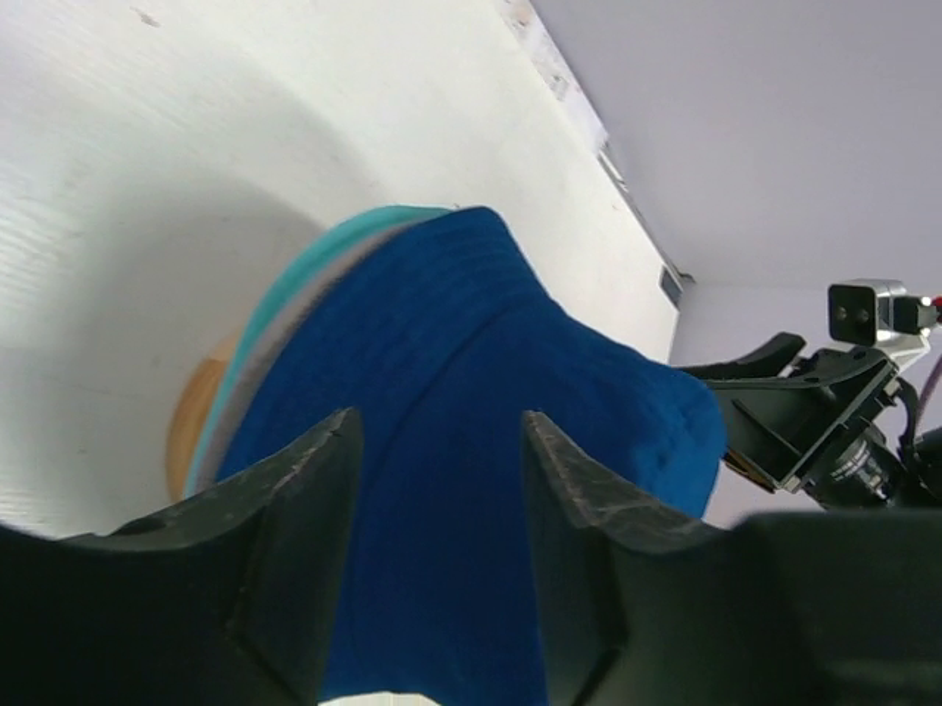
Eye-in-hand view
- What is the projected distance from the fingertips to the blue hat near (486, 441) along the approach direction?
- roughly 0.8 in
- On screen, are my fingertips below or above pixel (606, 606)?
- above
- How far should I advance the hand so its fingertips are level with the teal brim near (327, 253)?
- roughly 3.3 in
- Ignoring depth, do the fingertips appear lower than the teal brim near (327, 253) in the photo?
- yes
